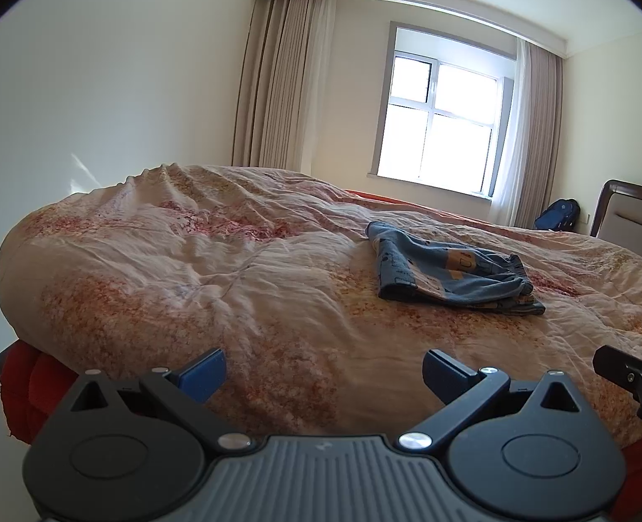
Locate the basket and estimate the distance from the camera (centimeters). No basket visible
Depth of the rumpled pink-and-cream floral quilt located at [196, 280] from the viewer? 31.2 centimetres
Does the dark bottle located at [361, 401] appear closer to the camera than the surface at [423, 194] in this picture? Not found
